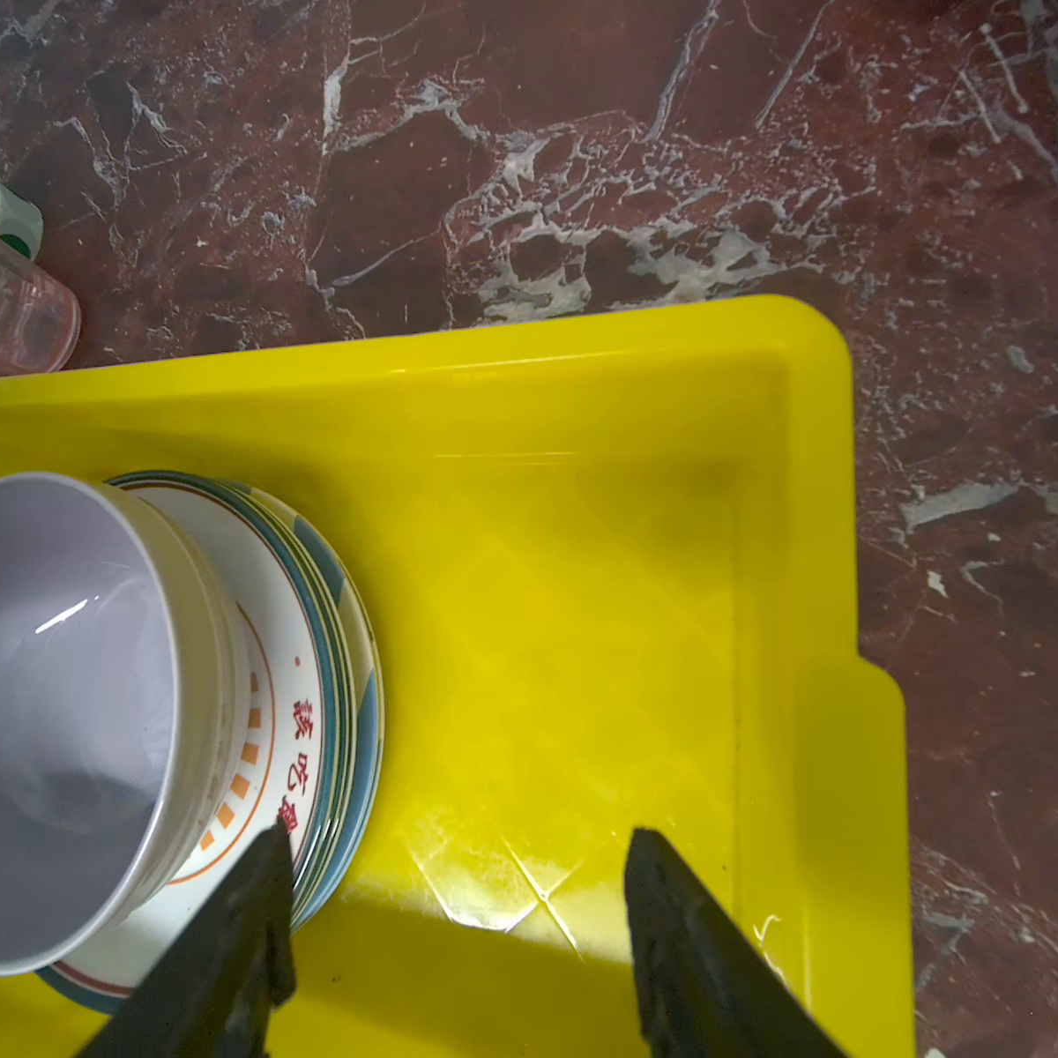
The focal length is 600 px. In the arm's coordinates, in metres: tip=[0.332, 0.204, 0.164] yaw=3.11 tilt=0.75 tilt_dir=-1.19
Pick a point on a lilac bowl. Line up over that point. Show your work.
Lilac bowl: at (16, 716)
Where the gripper would land: (577, 736)
Error right in the image ≈ -0.225 m
Error up in the image ≈ 0.005 m
Image right, in the arm's axes = (cos(yaw), sin(yaw)) = (cos(3.11), sin(3.11)) = (-1.000, 0.032)
Image up, in the arm's axes = (-sin(yaw), cos(yaw)) = (-0.032, -1.000)
Move = error right × image right + error up × image up = -0.225 × (-1.000, 0.032) + 0.005 × (-0.032, -1.000) = (0.225, -0.012) m
Goal = tip + move = (0.332, 0.204) + (0.225, -0.012) = (0.557, 0.192) m
Distance to move = √(0.225² + (-0.012)²) = 0.225 m
Lined up already (within 0.02 m)? 0.225 ≥ 0.02, so no
